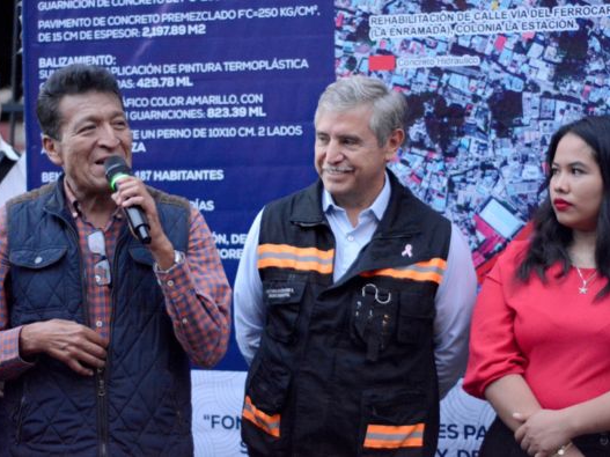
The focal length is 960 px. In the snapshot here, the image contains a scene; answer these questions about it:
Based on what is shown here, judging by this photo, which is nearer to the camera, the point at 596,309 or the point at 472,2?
the point at 596,309

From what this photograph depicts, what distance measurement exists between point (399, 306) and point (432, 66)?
1.35 metres

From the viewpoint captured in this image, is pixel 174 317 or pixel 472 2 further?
pixel 472 2

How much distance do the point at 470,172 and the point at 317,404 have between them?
1404 mm

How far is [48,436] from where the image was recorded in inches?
109

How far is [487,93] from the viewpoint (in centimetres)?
387

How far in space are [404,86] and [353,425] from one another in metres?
1.60

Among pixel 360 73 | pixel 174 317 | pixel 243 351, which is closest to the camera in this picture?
pixel 174 317

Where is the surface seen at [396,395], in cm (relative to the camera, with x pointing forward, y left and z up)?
(292, -28, -51)

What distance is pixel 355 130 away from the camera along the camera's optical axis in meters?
3.00

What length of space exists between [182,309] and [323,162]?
70 centimetres

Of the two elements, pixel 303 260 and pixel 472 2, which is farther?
pixel 472 2

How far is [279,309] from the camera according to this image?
302 centimetres

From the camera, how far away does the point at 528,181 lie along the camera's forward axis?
3.86 m

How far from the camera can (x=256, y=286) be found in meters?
3.20

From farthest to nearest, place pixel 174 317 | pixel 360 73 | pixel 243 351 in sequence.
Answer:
pixel 360 73 > pixel 243 351 > pixel 174 317

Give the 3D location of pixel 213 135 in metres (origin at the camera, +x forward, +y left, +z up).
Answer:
(4.22, 0.40, 0.41)

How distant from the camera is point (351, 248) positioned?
3.05 m

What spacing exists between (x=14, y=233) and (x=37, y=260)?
0.48 feet

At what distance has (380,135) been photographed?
9.92ft

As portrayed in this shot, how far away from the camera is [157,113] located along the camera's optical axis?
4.29 m

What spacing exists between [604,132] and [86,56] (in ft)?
7.98

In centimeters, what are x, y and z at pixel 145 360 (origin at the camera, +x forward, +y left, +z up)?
(283, 47, -39)
